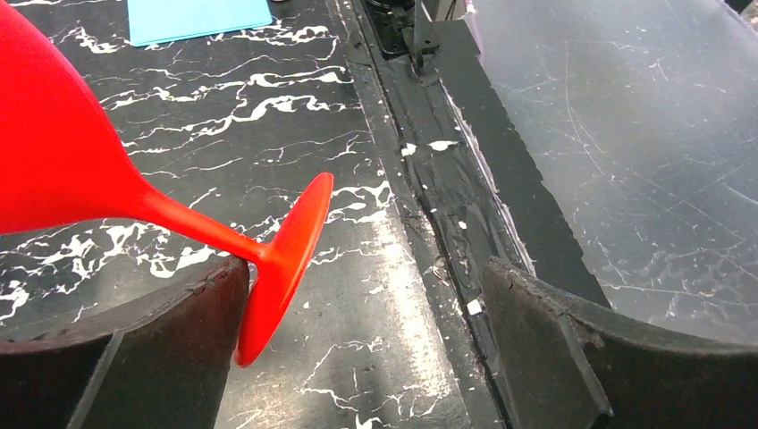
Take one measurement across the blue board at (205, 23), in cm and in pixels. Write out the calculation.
Physical size ~ 16.3 cm
Endpoints: (129, 23), (269, 23)
Size in the image = 269 - 129 = 140 px
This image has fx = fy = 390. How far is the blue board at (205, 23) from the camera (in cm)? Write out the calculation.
Distance from the camera = focal length * physical size / size in the image = 390 * 16.3 / 140 = 45.4 cm
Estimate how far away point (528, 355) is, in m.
0.106
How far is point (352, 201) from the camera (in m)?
0.356
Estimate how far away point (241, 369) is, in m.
0.285
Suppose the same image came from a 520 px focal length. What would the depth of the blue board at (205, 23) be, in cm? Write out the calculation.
Distance from the camera = focal length * physical size / size in the image = 520 * 16.3 / 140 = 60.5 cm
